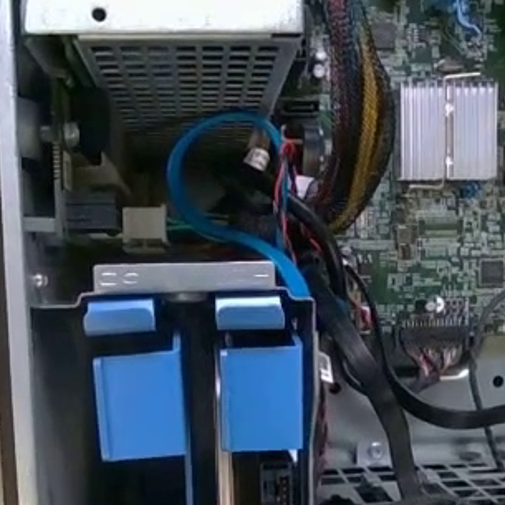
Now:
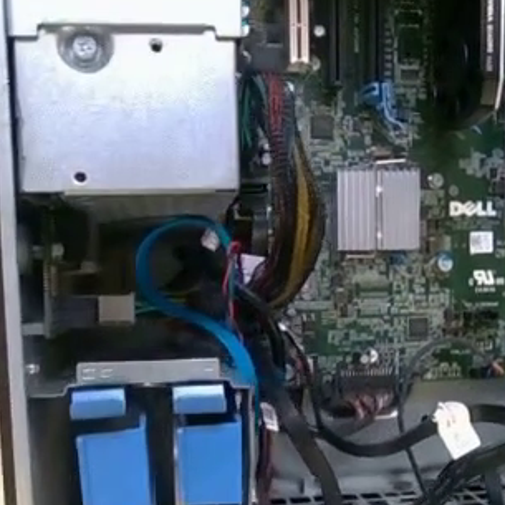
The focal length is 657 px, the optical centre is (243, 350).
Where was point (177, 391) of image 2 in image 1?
[221, 302]
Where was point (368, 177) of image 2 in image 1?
[436, 95]
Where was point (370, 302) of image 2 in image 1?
[436, 241]
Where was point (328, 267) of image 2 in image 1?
[388, 200]
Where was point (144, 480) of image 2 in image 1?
[178, 419]
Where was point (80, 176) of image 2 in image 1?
[98, 13]
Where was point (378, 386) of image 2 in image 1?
[445, 339]
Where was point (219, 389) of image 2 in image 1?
[274, 301]
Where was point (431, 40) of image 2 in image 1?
out of view
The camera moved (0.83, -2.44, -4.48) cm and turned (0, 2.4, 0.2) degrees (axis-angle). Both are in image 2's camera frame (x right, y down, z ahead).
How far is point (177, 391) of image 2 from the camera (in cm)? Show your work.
Match in image 1: (221, 302)
Lens distortion: small
Corrected for the turn = (221, 302) rotated by (0, -2.4, -0.2) degrees = (193, 302)
Disparity in y = 302 − 391 = -89 px
Pixels from centre = 302 − 350 = -48 px
Depth = (focal length × move down − pixels from centre × move ahead) / disparity = (657 × (-2.44) − (-48) × (-4.48)) / (-89) = (-1603.08 − 215.04) / (-89) = -1818.12 / (-89) = 20.4 cm
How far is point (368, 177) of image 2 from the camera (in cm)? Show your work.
Match in image 1: (436, 95)
Lens distortion: small
Corrected for the turn = (436, 95) rotated by (0, -2.4, -0.2) degrees = (406, 97)
Disparity in y = 97 − 177 = -80 px
Pixels from centre = 97 − 350 = -253 px
Depth = (focal length × move down − pixels from centre × move ahead) / disparity = (657 × (-2.44) − (-253) × (-4.48)) / (-80) = (-1603.08 − 1133.44) / (-80) = -2736.52 / (-80) = 34.2 cm
